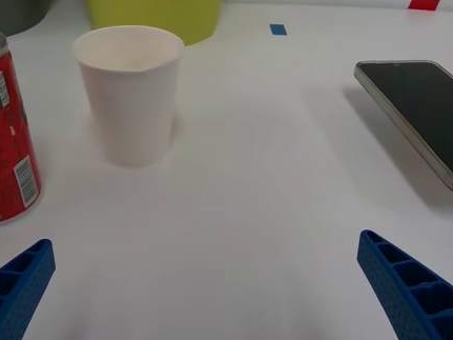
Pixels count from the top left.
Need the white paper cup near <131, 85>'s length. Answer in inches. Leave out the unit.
3.9
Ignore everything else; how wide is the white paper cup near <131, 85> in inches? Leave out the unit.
2.3
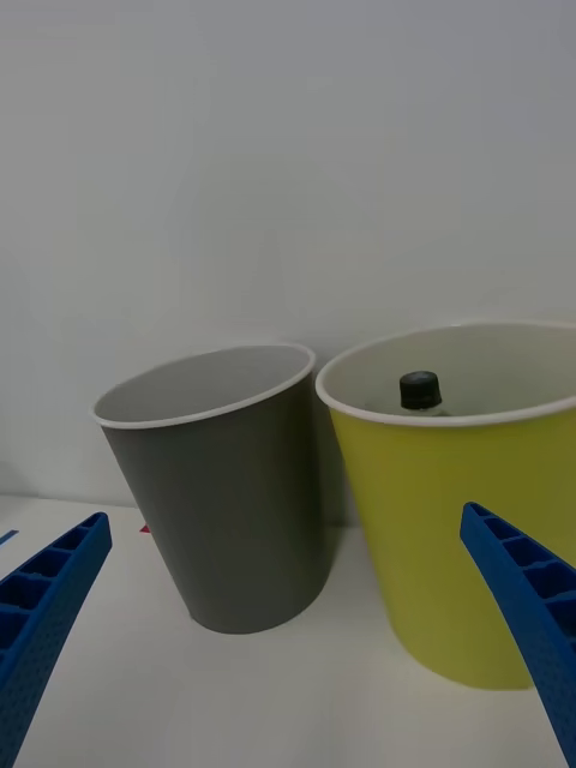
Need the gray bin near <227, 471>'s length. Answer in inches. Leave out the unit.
10.8
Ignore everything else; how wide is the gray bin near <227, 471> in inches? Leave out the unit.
6.5
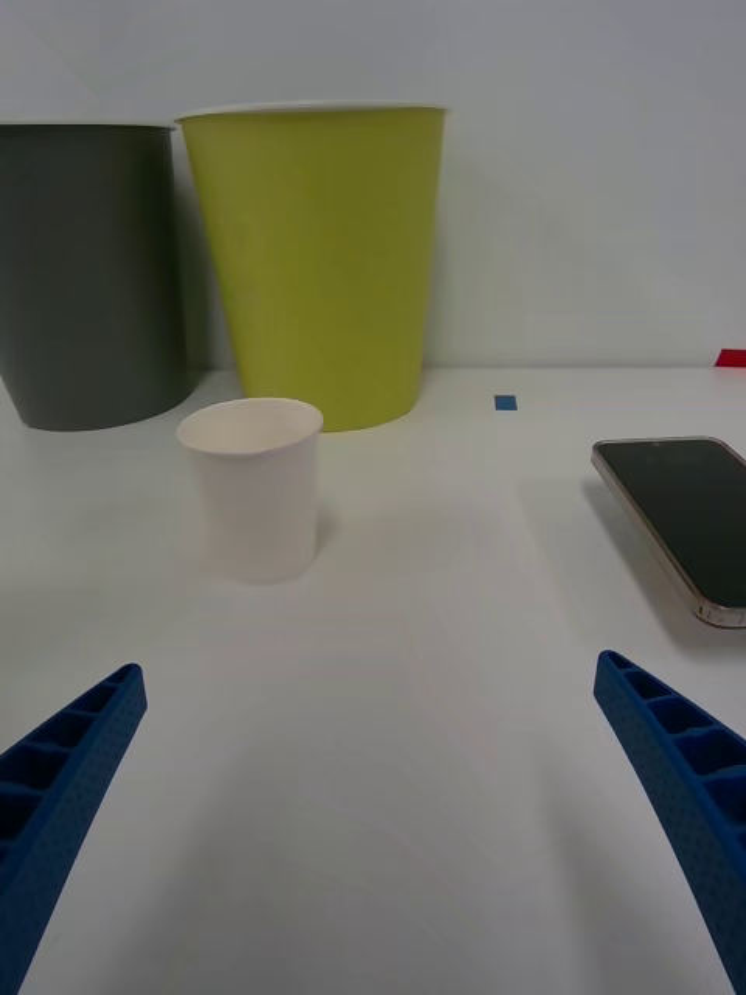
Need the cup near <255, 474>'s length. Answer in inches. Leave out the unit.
3.9
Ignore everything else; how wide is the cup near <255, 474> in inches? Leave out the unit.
2.3
